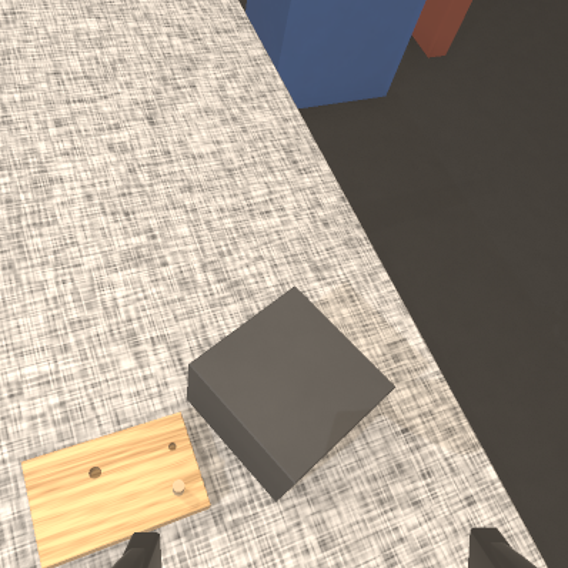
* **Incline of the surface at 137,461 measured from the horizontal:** 0°
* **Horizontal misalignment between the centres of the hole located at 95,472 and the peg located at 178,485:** 4.2 cm
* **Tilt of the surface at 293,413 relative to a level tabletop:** 0°
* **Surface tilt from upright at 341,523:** 90°
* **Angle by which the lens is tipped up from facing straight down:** 33°
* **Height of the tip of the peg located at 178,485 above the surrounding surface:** 1.2 cm
